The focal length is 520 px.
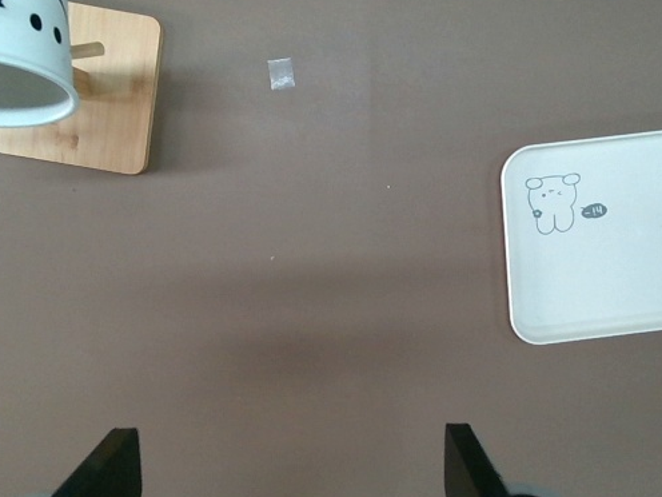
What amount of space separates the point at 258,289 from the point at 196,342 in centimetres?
9.1

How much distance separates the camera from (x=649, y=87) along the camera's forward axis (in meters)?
0.54

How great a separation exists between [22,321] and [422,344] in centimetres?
43.9

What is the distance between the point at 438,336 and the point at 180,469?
330 millimetres

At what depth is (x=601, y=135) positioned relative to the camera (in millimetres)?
545

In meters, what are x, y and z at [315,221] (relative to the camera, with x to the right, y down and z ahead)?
(-0.016, -0.029, 0.552)

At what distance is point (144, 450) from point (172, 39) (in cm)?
44.9

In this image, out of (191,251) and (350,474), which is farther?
(350,474)

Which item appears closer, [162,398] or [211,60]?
[211,60]

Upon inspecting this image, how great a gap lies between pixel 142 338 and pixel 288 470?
0.735 ft

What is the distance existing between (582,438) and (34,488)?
0.63 meters

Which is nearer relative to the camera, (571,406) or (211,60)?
(211,60)

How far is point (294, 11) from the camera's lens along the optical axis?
519 mm

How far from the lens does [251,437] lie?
586mm

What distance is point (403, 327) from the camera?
0.57m

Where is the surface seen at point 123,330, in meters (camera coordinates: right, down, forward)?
(-0.227, 0.090, 0.564)

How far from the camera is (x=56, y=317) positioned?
22.03 inches

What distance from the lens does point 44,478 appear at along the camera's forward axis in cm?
58.5

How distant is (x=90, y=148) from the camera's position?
52.7cm

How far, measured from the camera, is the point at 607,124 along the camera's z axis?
0.54 metres

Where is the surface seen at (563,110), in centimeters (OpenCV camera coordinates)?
(24.5, -14.5, 54.1)
